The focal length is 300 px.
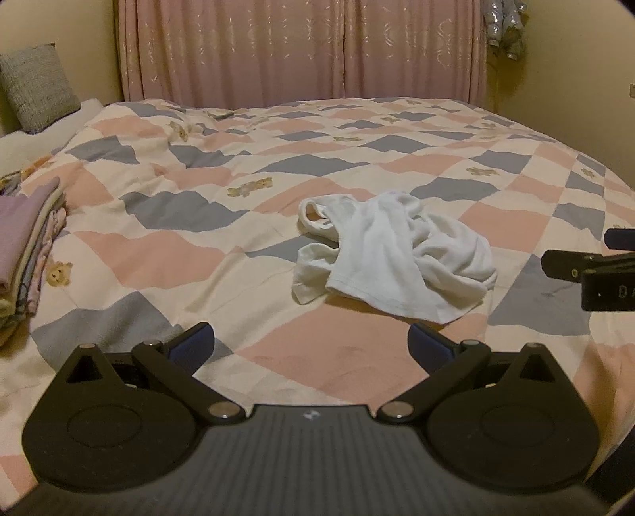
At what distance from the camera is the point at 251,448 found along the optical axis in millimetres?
48

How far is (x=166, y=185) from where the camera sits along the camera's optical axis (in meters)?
0.471

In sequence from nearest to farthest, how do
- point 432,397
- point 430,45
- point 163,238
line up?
point 432,397
point 163,238
point 430,45

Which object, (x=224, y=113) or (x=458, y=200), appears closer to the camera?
(x=458, y=200)

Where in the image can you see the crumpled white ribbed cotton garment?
(391,253)

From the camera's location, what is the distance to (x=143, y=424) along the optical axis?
0.158 feet

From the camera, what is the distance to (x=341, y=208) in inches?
12.31

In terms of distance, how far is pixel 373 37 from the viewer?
155.6 centimetres

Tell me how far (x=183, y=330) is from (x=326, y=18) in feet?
6.537

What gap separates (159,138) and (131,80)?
4.795ft

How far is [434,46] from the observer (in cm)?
161.4

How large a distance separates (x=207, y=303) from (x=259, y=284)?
0.178ft

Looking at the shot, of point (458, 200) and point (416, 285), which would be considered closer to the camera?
point (416, 285)

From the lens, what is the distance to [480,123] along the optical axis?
1036mm

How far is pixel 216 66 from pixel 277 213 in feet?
5.525

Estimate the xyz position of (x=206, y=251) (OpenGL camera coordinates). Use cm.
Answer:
(-12.6, 0.1, -34.0)

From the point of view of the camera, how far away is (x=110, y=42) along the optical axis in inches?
47.25

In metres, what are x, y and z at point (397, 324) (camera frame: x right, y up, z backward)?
(0.074, -0.062, -0.238)
